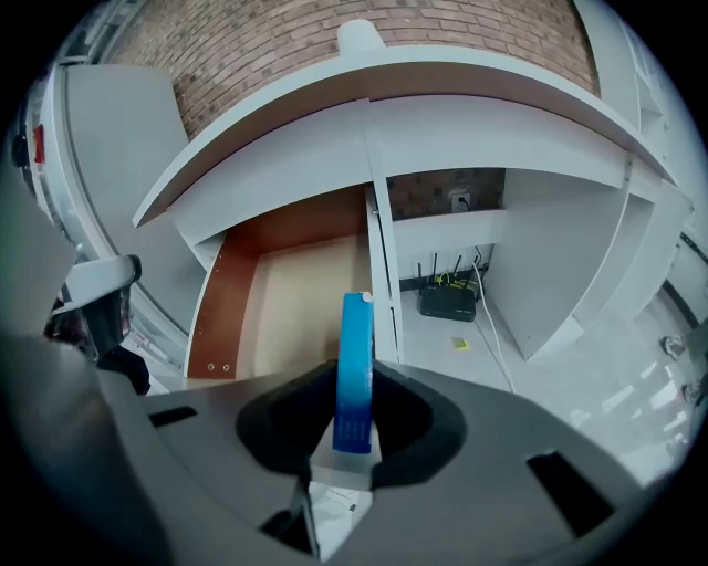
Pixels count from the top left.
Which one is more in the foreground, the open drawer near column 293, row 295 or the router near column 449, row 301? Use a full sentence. Measured from the camera, the closer of the open drawer near column 293, row 295 and the router near column 449, row 301 is the open drawer.
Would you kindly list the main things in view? In view are a gripper holding a blue box, a white desk with an open drawer, a black router with cables, a wall outlet, a small yellow item on the floor and a brick-patterned wall.
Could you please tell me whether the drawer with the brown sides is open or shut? The drawer is open.
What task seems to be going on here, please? Putting a blue box into a drawer, or taking it out
